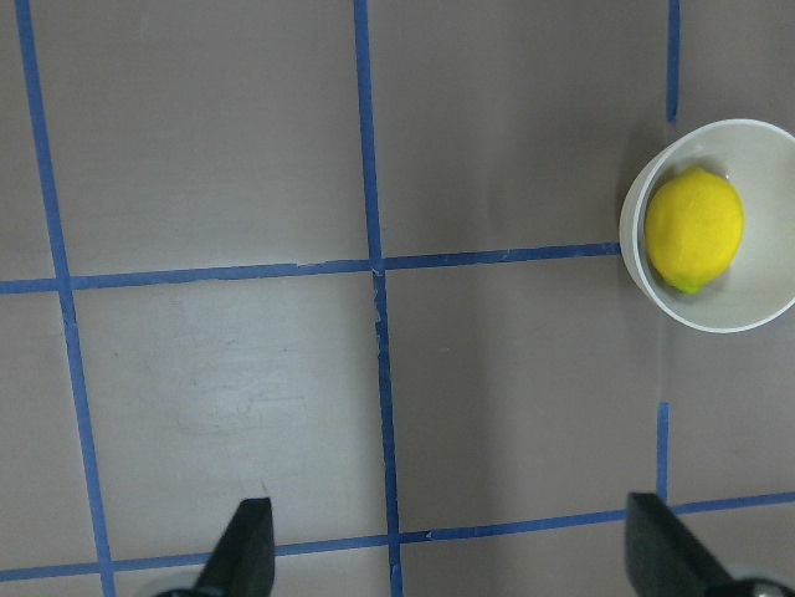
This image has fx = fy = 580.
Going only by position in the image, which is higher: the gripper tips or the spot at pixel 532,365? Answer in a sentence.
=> The spot at pixel 532,365 is higher in the image.
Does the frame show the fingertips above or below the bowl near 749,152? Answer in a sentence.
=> In the frame, the fingertips are below the bowl near 749,152.
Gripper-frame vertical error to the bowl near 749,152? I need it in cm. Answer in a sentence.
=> The gripper's vertical error to the bowl near 749,152, expressed in its own frame, is 13.7 cm up.
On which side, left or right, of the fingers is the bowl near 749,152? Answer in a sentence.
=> Relative to the gripper, the bowl near 749,152 is on the right.
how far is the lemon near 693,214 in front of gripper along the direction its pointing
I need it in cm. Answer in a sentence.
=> The axial distance from the jaws to the lemon near 693,214 is 26.6 cm.
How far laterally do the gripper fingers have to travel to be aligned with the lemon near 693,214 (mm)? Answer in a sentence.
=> Laterally, the lemon near 693,214 lies away from the gripper tips by 196 mm right.
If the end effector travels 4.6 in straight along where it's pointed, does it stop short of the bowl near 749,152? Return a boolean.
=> true
